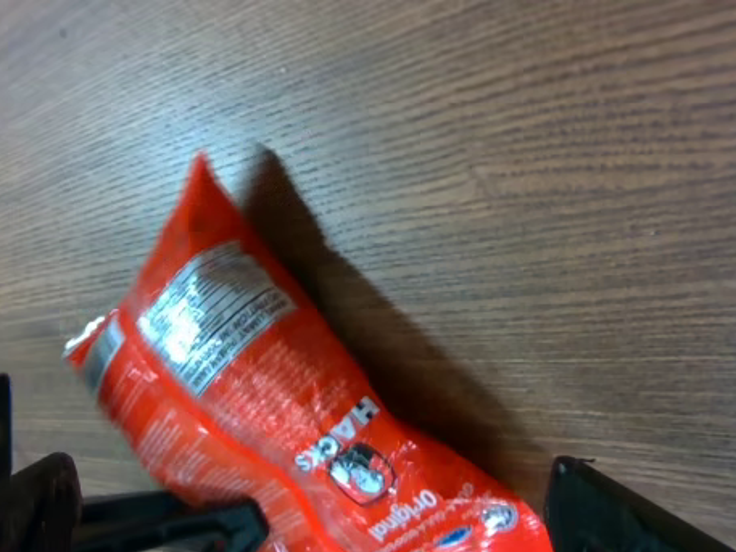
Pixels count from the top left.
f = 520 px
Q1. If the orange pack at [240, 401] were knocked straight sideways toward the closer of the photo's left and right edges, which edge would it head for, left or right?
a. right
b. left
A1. b

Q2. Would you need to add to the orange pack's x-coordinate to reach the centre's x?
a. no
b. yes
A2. b

